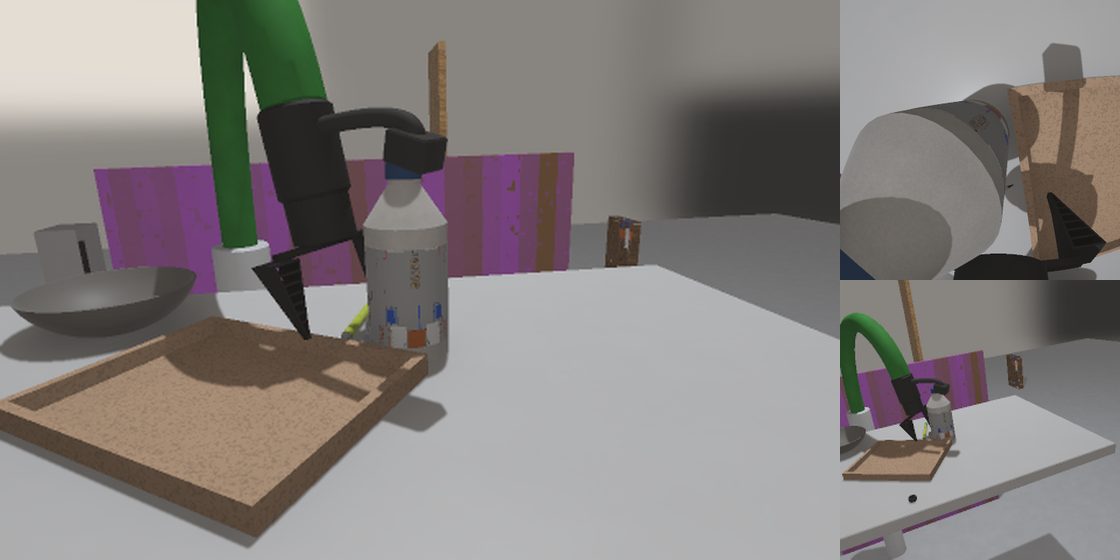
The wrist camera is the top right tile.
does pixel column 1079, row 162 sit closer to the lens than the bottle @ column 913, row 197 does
no

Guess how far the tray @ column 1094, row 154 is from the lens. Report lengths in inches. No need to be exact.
6 in

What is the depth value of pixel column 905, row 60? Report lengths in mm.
160 mm

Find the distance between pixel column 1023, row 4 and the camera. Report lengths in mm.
125 mm

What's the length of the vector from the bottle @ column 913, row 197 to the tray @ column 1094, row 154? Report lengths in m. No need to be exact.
0.17 m

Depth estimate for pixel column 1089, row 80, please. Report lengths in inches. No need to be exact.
5 in

